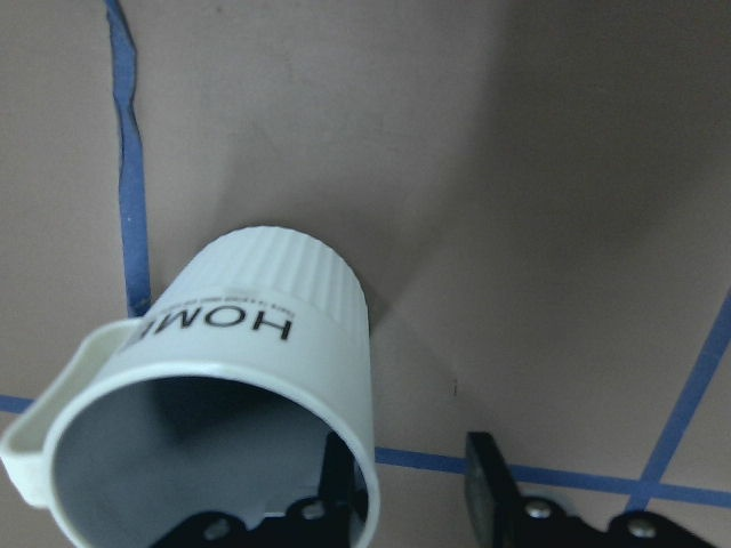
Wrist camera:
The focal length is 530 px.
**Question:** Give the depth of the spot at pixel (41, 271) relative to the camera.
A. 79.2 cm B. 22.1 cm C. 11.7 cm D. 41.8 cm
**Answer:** B

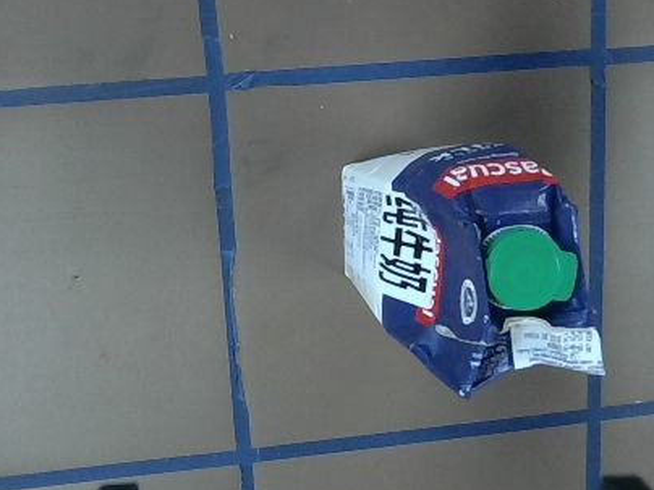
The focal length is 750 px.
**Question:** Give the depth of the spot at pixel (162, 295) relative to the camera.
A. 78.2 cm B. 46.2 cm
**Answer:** B

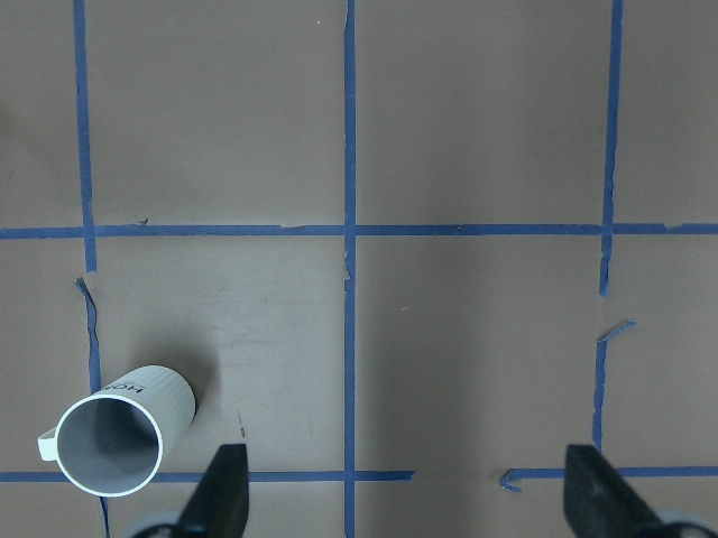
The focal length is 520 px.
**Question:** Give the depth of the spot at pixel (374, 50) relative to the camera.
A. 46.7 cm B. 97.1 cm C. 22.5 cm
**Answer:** A

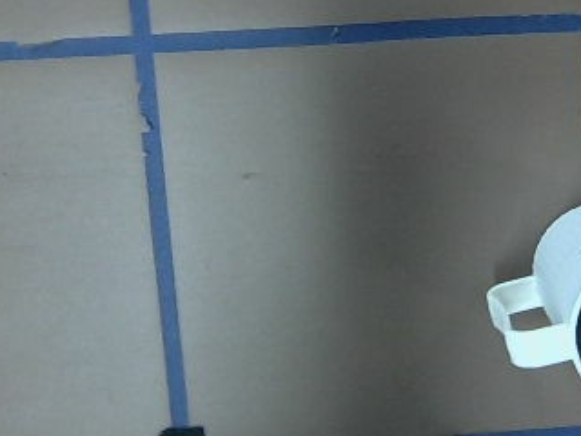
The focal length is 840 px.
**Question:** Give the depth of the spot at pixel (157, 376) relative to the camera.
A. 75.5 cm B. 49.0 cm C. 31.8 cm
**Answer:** B

